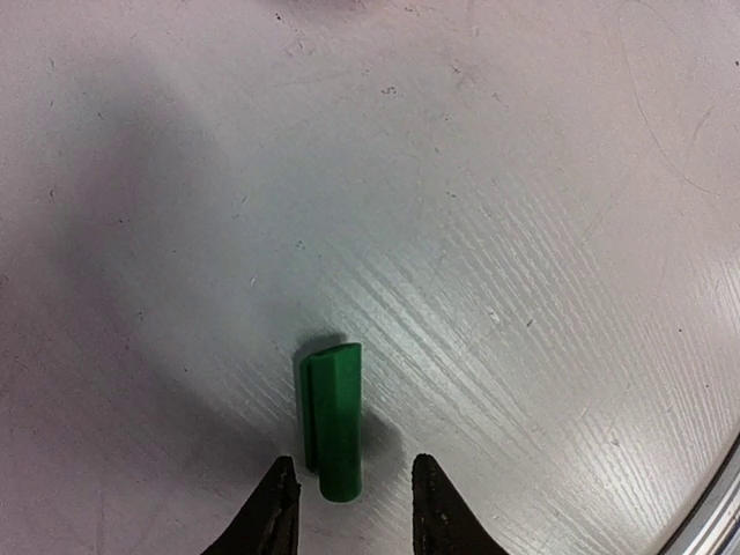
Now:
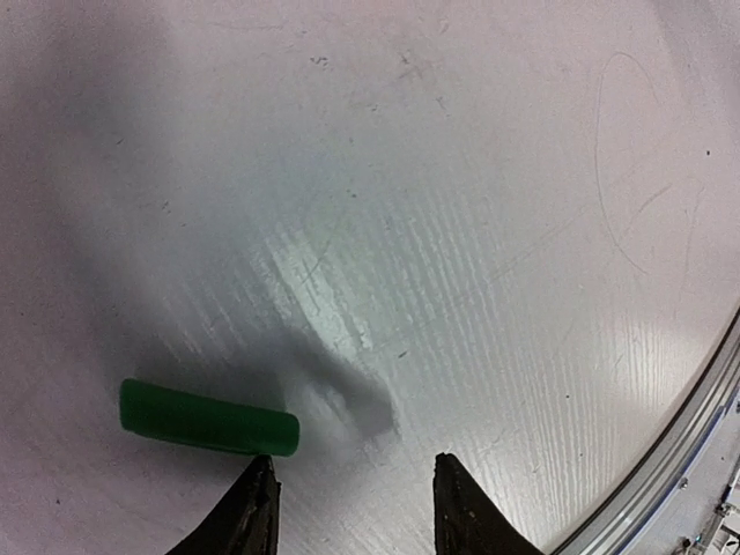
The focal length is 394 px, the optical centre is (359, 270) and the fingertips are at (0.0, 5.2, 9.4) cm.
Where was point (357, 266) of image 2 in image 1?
[473, 254]
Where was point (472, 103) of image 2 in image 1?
[521, 89]
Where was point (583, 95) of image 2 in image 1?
[609, 51]
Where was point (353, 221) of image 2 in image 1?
[458, 217]
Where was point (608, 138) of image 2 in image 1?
[643, 81]
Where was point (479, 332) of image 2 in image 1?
[588, 287]
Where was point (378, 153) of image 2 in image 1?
[461, 154]
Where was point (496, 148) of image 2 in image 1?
[554, 122]
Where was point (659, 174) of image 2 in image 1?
[699, 98]
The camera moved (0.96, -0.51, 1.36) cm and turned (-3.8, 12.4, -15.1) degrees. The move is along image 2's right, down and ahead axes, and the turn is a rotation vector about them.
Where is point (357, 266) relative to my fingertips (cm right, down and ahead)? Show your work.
Same point in image 1: (473, 254)
Lens distortion: too large to triangulate
Depth by eye ≈ 9.5 cm
Right of the camera = (x − centre x) × depth ÷ focal length = (357 − 359) × 9.5 ÷ 394 = 0.0 cm
Down from the camera = (y − centre y) × depth ÷ focal length = (266 − 270) × 9.5 ÷ 394 = -0.1 cm
From the fingertips = (right, down, depth) − fingertips = (0.0, -0.1, 9.5) − (0.0, 5.2, 9.4) = (0.0, -5.3, 0.1) cm
Is that point where the fingertips would close? no
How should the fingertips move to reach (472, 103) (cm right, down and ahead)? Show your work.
Same point in image 1: (521, 89)
Lens distortion: too large to triangulate
Depth by eye ≈ 10.0 cm
Right of the camera ≈ 3.1 cm
Down from the camera ≈ -4.6 cm
From the fingertips = (right, down, depth) − fingertips = (3.1, -4.6, 10.0) − (0.0, 5.2, 9.4) = (3.1, -9.8, 0.6) cm
Is that point where the fingertips would close? no
